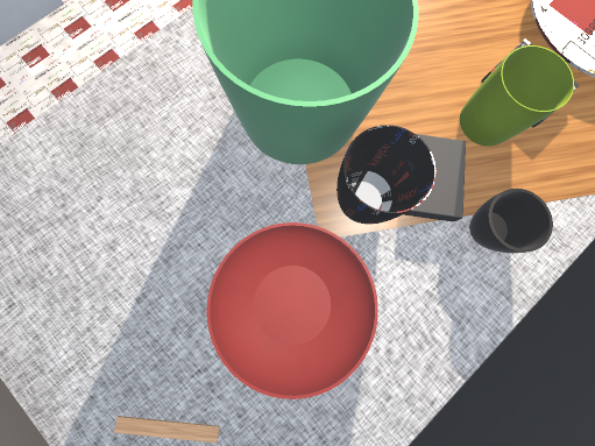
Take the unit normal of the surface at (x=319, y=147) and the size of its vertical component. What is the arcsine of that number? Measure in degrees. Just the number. 6
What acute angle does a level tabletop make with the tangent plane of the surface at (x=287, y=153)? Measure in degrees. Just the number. 83
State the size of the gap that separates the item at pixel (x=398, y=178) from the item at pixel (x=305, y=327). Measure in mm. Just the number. 23
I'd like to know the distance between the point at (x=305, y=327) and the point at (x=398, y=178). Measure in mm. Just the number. 178
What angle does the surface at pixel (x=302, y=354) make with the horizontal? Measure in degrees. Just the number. 32
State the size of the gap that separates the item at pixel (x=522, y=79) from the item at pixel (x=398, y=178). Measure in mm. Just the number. 111
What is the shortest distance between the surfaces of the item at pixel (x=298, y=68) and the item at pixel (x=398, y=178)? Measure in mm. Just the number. 14
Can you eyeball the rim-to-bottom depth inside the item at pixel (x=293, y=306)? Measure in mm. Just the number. 41
